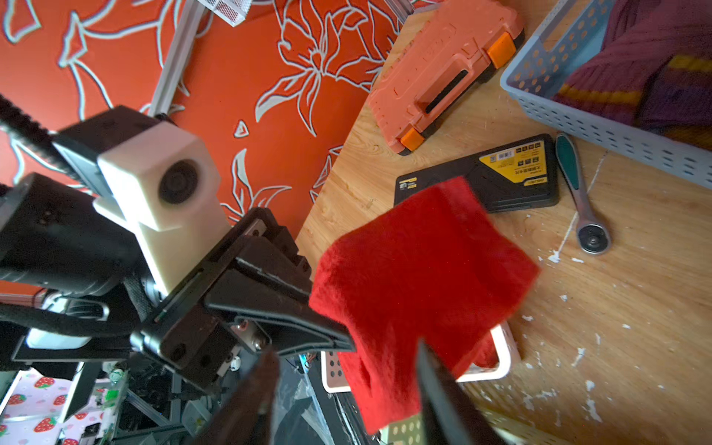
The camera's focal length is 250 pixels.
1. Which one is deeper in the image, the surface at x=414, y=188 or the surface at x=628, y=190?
surface at x=414, y=188
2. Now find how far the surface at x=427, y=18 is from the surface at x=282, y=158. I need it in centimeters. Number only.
50.3
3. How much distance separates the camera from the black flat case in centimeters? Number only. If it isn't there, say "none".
35.3
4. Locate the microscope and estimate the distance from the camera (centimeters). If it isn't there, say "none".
none
